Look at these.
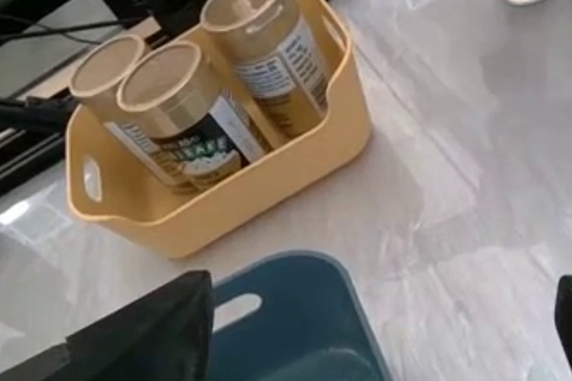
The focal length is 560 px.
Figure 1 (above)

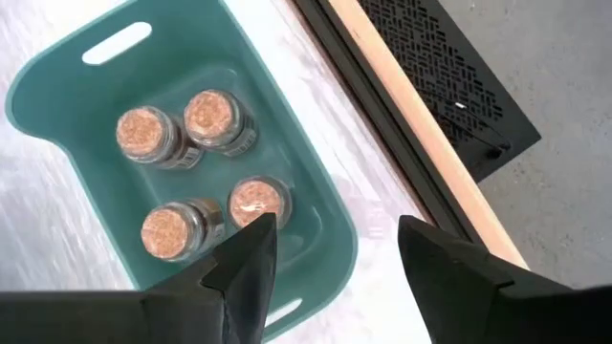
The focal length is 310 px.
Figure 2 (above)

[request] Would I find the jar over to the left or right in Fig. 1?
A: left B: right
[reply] A: left
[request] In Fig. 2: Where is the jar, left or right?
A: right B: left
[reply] B: left
